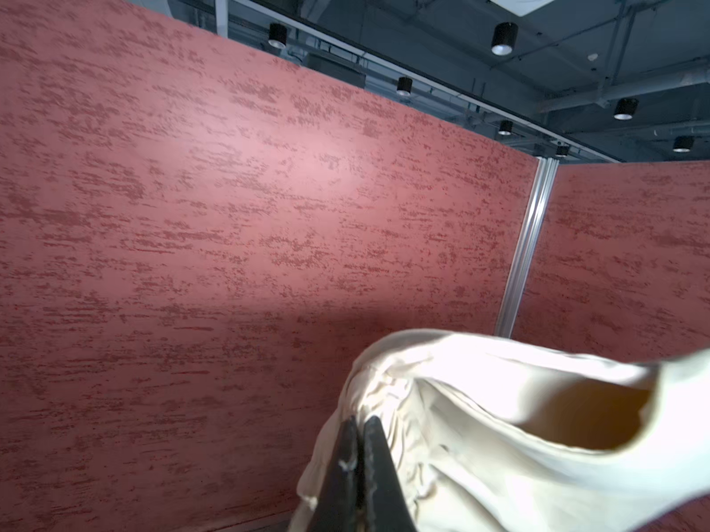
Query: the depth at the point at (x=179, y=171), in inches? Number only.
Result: 19.8
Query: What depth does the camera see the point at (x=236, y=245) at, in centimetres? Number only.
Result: 56.1
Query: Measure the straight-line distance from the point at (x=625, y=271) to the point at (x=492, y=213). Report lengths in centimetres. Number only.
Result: 30.8
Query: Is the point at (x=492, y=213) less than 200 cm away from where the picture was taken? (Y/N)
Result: Y.
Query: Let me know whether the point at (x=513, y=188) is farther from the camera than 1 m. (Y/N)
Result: N.
